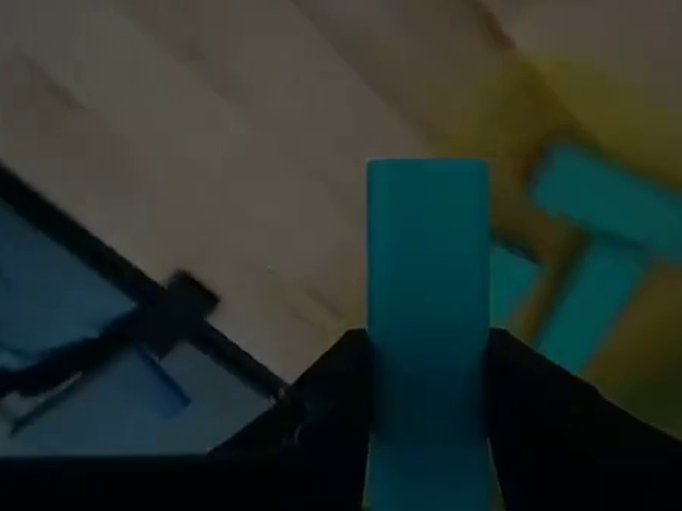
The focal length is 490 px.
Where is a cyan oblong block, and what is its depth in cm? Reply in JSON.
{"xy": [428, 321], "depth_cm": 8.9}
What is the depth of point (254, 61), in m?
0.183
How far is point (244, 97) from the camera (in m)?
0.192
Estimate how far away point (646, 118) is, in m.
0.171
